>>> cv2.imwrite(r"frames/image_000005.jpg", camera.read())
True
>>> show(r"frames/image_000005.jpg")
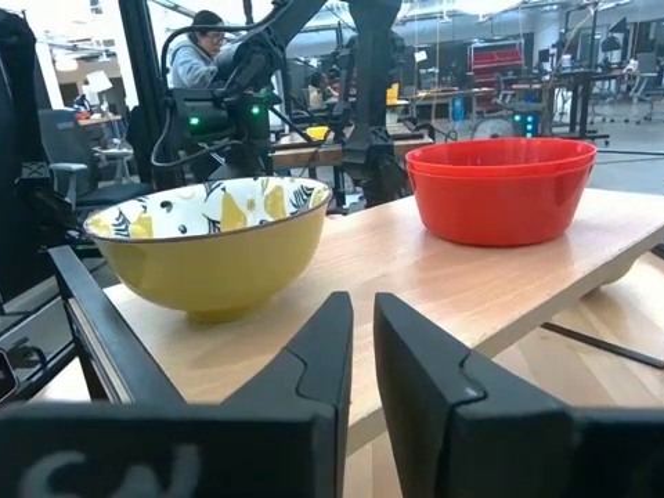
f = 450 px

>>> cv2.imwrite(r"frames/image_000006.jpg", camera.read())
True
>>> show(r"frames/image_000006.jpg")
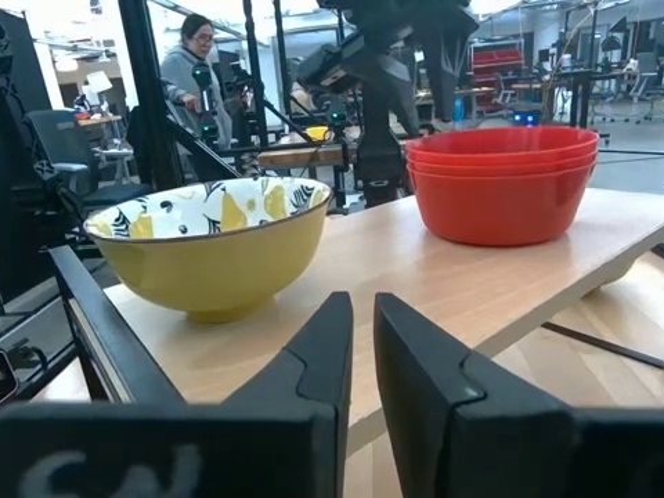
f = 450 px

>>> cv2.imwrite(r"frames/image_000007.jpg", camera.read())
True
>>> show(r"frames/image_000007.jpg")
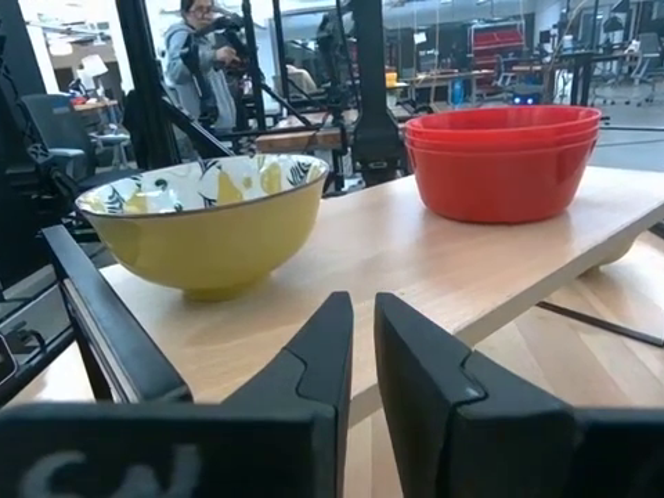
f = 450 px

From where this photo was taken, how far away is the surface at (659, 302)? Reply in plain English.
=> The surface at (659, 302) is at a depth of 44.4 cm.
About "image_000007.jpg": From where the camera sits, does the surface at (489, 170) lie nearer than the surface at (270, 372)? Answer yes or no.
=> no
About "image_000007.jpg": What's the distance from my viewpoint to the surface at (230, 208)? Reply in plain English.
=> The range from the camera to the surface at (230, 208) is 16.5 cm.
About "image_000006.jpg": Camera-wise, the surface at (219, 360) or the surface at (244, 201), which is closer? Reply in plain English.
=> The surface at (219, 360) and the surface at (244, 201) differ in depth, and the closer of them is the surface at (219, 360).
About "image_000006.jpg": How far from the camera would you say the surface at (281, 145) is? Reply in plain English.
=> The surface at (281, 145) lies at roughly 189.0 cm from the camera.
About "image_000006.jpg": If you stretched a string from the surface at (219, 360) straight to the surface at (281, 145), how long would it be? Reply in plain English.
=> From the surface at (219, 360) to the surface at (281, 145) it is 177.6 cm.
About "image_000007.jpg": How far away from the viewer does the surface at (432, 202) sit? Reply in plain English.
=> The distance between the lens and the surface at (432, 202) is 30.5 cm.
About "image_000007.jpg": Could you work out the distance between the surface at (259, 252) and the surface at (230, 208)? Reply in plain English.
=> As the crow flies, the surface at (259, 252) to the surface at (230, 208) is 2.7 cm.
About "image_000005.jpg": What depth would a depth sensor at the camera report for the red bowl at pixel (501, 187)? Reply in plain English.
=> Measured from the camera, the red bowl at pixel (501, 187) is 25.9 cm away.
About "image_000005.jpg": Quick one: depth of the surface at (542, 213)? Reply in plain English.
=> Seen from the camera, the surface at (542, 213) lies at a depth of 26.7 cm.
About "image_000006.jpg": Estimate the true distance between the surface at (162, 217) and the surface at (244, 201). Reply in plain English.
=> The estimated distance from the surface at (244, 201) to the surface at (162, 217) is 4.8 cm.
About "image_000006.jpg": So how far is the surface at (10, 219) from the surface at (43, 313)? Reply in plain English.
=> The actual distance between the surface at (10, 219) and the surface at (43, 313) is close to 54.3 cm.
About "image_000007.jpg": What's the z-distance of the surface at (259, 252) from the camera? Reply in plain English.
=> The distance between the camera and the surface at (259, 252) comes out to 18.6 cm.
